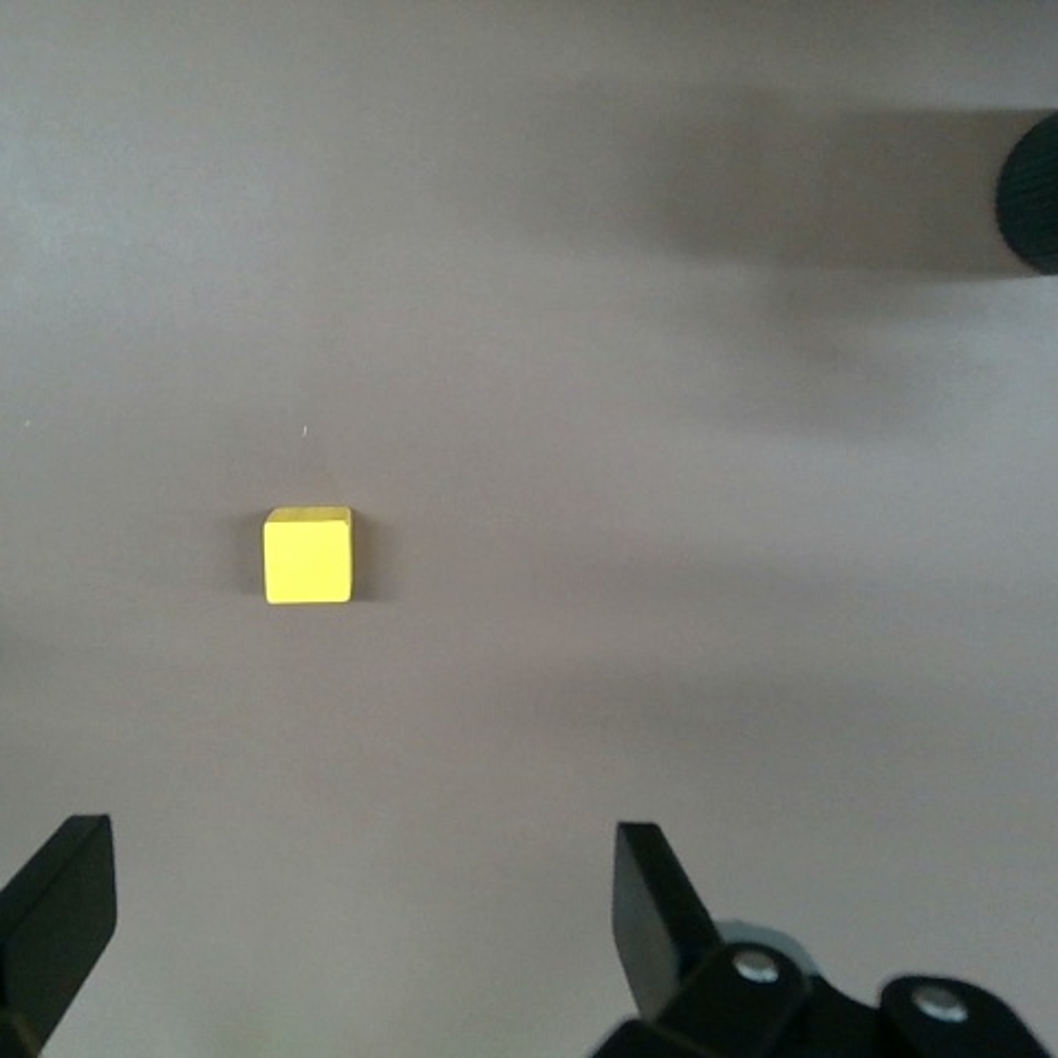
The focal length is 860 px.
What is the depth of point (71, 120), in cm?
49.7
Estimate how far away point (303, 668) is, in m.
0.570
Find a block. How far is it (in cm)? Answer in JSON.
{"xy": [307, 556], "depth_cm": 50.1}
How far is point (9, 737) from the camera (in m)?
0.577
